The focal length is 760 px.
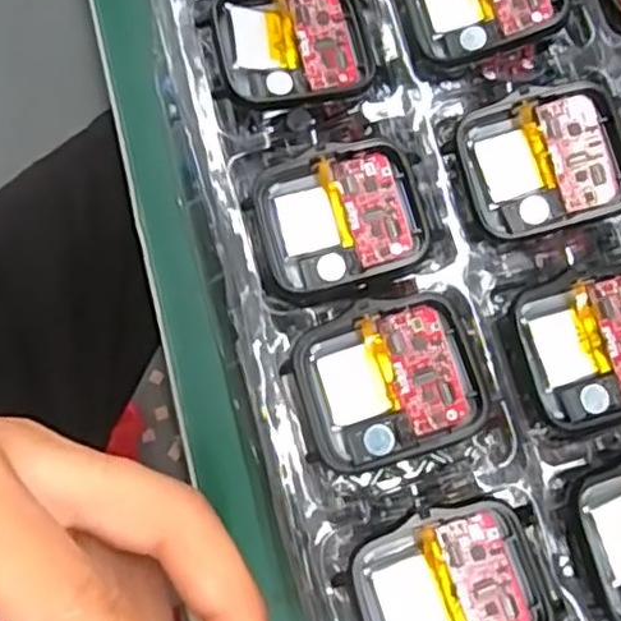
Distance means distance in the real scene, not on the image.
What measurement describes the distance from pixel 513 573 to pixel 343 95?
0.13m

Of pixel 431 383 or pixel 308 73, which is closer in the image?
pixel 431 383

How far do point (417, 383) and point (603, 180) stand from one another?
2.91 inches

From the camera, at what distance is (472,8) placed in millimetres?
212

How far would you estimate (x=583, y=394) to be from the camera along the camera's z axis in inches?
7.49

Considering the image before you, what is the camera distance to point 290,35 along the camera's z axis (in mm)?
213

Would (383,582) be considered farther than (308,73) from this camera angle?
No

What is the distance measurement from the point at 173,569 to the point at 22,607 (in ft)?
0.13

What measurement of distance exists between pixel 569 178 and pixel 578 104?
20mm

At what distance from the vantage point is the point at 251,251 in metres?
0.21

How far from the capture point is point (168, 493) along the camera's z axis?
196 mm

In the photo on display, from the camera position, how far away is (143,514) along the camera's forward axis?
7.59 inches

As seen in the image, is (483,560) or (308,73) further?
(308,73)

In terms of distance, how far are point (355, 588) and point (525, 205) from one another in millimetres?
105

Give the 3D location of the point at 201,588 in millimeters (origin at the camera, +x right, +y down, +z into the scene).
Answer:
(-26, 67, 192)

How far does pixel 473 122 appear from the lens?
202 mm

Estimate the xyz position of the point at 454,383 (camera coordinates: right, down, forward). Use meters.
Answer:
(0.036, 0.018, 0.187)

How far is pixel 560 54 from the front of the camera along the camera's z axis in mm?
213

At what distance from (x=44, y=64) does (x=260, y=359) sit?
3.190 ft

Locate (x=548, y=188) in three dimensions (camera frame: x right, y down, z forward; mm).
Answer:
(64, -33, 199)

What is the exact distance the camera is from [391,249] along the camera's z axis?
200 mm
